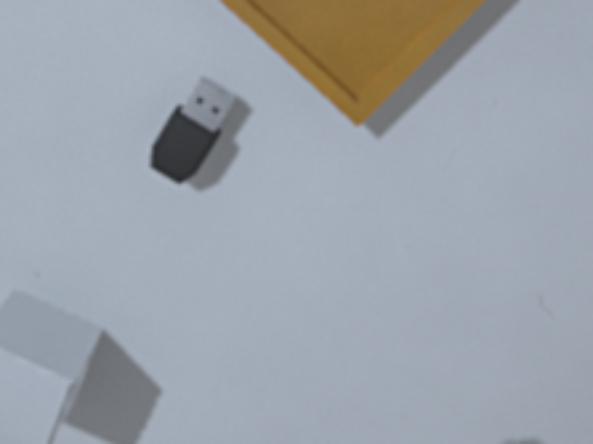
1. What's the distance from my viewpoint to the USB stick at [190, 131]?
0.243m.
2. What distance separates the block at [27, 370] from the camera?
0.255m.
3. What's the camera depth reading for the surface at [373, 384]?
0.287m.
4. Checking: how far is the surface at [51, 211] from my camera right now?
0.269m.
